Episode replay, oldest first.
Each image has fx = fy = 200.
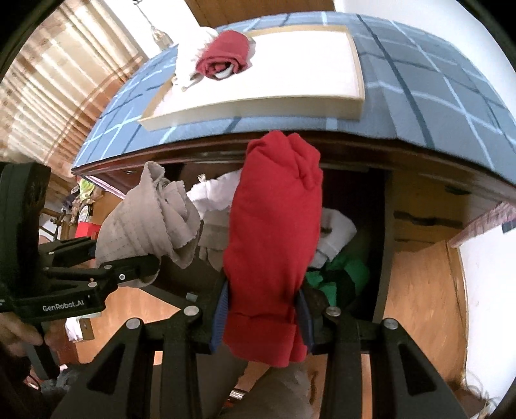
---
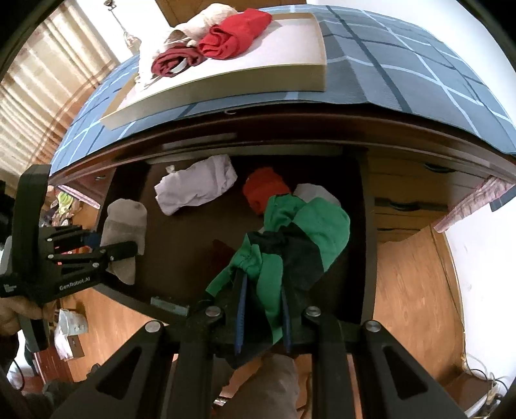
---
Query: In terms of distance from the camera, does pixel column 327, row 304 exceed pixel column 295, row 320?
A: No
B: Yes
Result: B
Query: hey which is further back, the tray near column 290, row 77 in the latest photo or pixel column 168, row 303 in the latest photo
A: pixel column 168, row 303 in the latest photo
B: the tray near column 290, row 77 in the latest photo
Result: A
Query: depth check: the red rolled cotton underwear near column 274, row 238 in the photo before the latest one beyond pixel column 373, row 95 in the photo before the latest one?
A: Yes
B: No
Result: B
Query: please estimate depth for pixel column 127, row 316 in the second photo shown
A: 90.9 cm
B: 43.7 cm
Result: A
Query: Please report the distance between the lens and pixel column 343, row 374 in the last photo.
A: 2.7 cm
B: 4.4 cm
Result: B
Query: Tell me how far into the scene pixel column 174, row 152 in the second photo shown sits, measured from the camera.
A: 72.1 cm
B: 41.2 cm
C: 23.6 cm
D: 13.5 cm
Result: C
